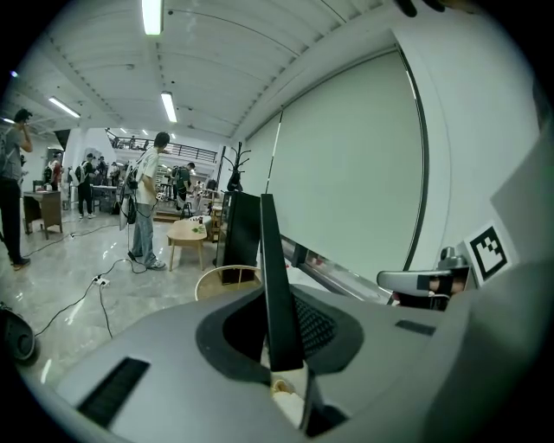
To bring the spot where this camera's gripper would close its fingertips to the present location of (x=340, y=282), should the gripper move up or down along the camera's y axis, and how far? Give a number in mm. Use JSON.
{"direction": "down", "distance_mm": 524}

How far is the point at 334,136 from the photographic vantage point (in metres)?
0.99

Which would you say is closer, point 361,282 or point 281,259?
point 281,259

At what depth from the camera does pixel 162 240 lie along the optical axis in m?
1.93

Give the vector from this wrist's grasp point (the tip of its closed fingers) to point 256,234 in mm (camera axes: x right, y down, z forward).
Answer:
(-245, 98, 1367)

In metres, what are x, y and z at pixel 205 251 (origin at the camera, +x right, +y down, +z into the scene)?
(-1.225, 0.507, 2.047)

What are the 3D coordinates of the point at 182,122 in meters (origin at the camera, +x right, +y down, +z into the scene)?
(-2.629, -2.750, 2.626)

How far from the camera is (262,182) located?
204.5 centimetres

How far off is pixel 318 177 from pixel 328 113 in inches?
27.24

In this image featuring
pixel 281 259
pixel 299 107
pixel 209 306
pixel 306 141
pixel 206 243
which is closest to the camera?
pixel 209 306

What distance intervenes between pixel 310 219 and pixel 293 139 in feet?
3.42

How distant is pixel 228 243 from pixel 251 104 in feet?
8.74

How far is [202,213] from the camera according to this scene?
131.37 inches

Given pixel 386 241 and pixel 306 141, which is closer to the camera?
pixel 386 241

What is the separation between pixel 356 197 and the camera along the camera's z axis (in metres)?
0.83

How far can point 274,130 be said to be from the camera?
189.8 centimetres

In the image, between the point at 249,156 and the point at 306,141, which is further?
the point at 249,156

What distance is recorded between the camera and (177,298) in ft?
3.16

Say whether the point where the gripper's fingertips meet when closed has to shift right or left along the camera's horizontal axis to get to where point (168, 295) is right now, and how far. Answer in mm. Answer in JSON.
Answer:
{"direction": "left", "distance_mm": 1071}

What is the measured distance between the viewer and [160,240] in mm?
1930

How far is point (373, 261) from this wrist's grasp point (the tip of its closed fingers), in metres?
0.86

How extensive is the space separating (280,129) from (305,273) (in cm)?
200.3

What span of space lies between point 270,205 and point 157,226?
3.68 m

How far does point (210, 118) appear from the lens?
8.565 feet

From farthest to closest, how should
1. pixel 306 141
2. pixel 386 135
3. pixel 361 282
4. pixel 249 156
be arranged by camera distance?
pixel 249 156, pixel 306 141, pixel 361 282, pixel 386 135

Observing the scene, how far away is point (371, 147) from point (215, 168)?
522.7 centimetres

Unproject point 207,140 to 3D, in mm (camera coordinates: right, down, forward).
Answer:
(-2203, -2556, 3453)
